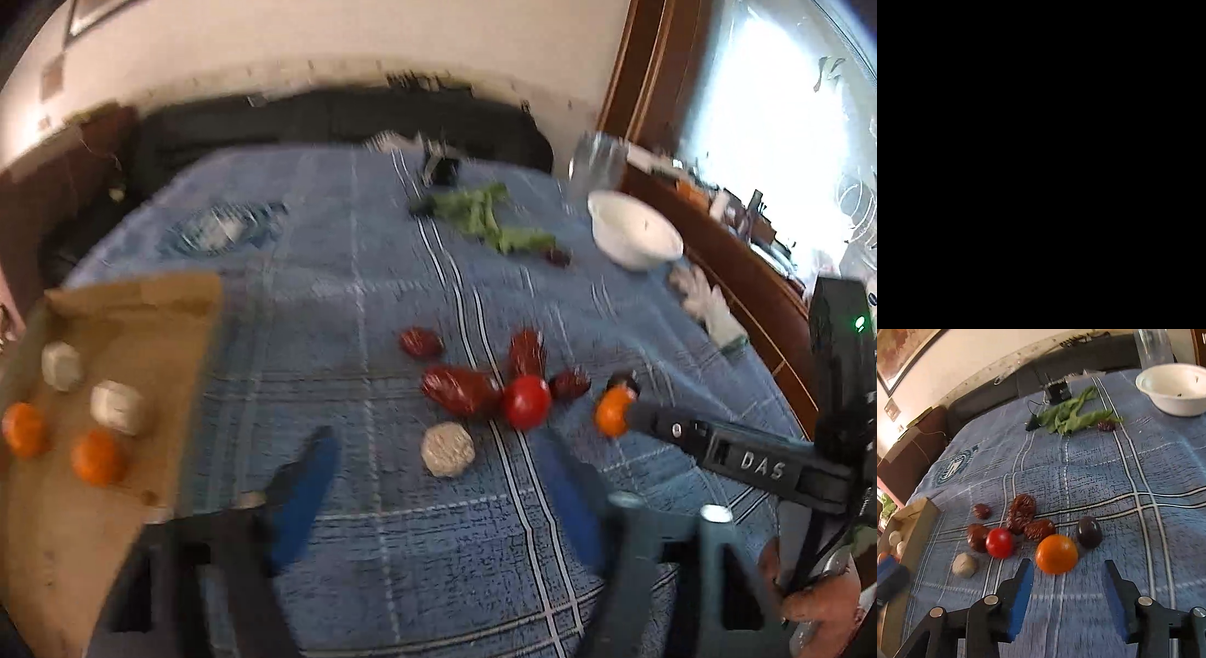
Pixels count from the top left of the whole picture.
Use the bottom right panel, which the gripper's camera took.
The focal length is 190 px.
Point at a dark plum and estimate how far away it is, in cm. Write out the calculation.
Pixel: (1088, 531)
Edge pixels: (1083, 516), (1093, 549)
Size in the image = √((1093 − 1083)² + (549 − 516)²) = 34 px
True size ≈ 2.8 cm
Distance = focal length × true size ÷ size in the image = 190 × 2.8 ÷ 34 = 15.6 cm
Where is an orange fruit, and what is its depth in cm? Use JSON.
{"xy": [1056, 553], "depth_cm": 13.8}
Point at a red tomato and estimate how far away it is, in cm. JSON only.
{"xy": [999, 542], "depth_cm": 16.9}
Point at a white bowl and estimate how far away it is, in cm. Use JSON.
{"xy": [1178, 387], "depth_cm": 24.1}
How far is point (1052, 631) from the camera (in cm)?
12.5
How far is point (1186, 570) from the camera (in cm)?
11.8
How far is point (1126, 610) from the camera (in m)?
0.071
